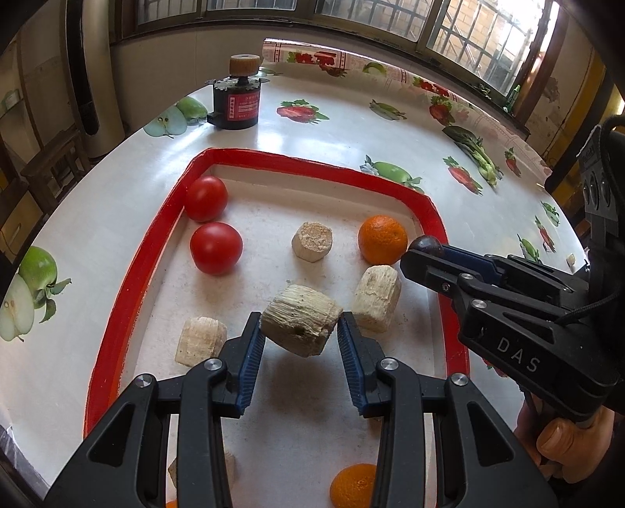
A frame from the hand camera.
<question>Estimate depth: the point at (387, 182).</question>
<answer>approximately 7.5 inches</answer>
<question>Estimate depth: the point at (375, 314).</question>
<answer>approximately 5.0 inches</answer>
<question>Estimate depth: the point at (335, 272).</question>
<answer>approximately 6.5 inches</answer>
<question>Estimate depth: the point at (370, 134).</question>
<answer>approximately 11.9 inches</answer>
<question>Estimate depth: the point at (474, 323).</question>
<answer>approximately 2.8 inches</answer>
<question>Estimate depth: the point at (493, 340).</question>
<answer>approximately 2.4 inches</answer>
